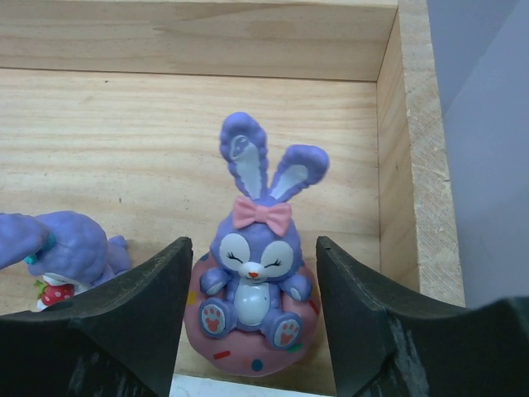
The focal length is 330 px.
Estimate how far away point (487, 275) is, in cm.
49.0
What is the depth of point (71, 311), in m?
0.07
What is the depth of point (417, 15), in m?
0.16
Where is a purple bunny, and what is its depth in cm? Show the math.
Location: (63, 246)
Edge pixels: (65, 211), (65, 284)
Span in the image = 284 - 211 = 73 px
Physical span ≈ 3.0 cm
Distance = focal length · physical span / span in the image = 330 · 3.0 / 73 = 13.6 cm
